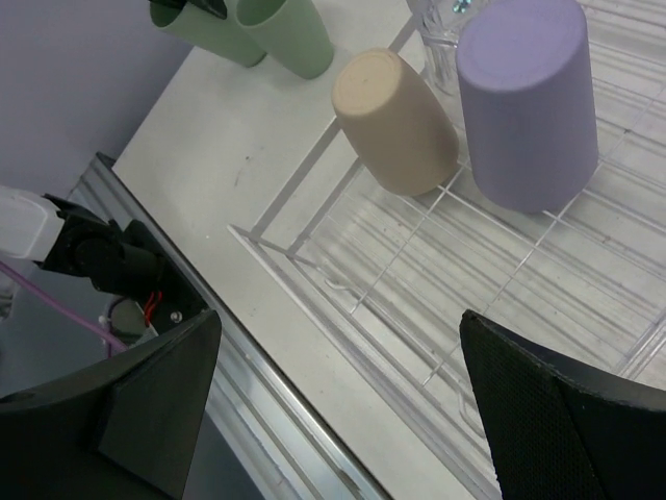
**Question:** If this image were displayed mirrored, would the lavender cup at <531, 99> show up on the left or right half?
**Answer:** left

**Question:** If the right side of the image is trimmed away right up to the gripper, is the lavender cup at <531, 99> removed?
**Answer:** yes

